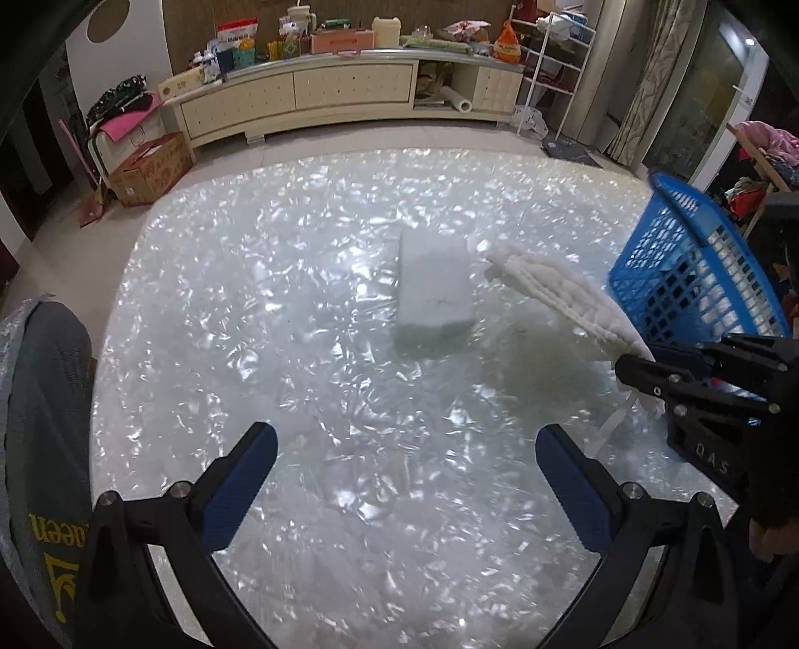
Tell me if the white foam block is wider than 0.039 m. Answer yes or no.

Yes

